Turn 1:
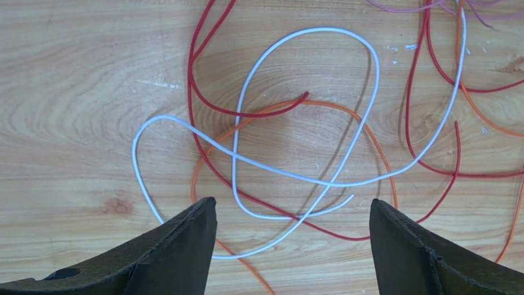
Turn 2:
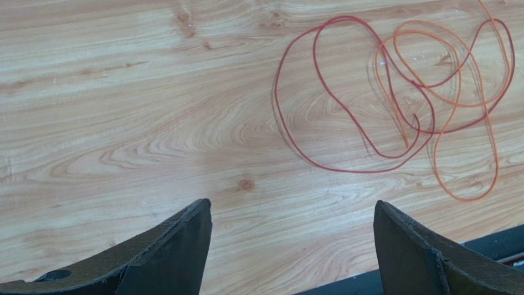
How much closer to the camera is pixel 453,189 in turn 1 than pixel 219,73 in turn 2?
0.12 meters

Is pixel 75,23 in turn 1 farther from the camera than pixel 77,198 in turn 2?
No

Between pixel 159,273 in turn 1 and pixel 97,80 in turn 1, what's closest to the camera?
Pixel 159,273 in turn 1

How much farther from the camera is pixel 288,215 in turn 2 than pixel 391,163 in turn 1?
0.13 meters

